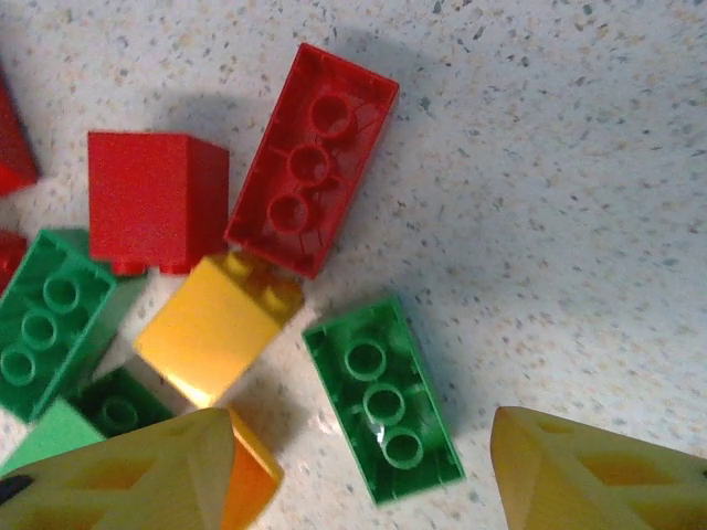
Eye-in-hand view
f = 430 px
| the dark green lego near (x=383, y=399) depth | 143 mm |
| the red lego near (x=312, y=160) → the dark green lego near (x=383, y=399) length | 81 mm |
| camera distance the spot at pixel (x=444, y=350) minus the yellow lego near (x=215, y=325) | 27 mm |
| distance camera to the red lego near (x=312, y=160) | 138 mm |
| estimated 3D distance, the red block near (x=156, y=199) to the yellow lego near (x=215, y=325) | 41 mm |
